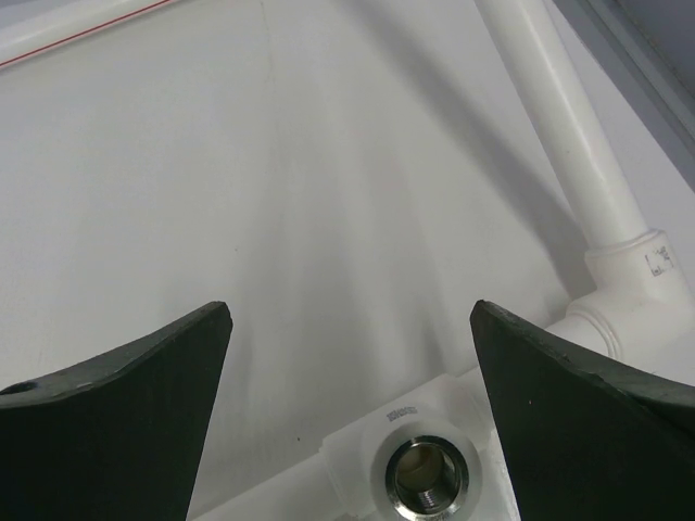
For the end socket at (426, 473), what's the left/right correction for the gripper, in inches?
Right: 1.0 inches
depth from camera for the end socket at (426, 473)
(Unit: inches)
5.5 inches
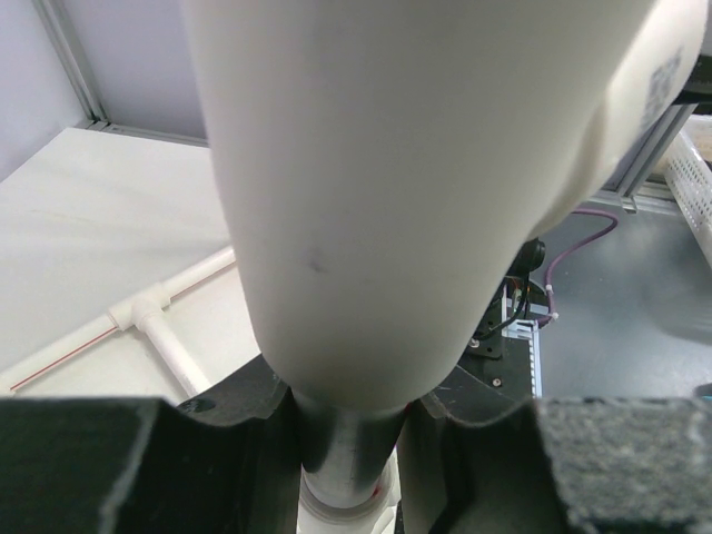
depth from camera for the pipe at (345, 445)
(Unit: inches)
3.9 inches
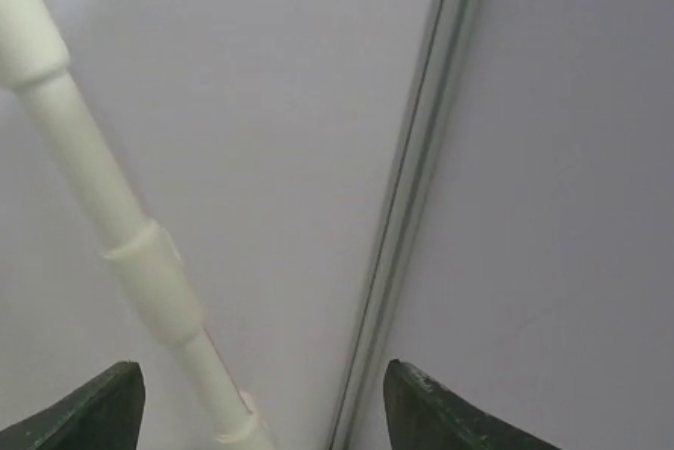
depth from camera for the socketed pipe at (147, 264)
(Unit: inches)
11.7 inches
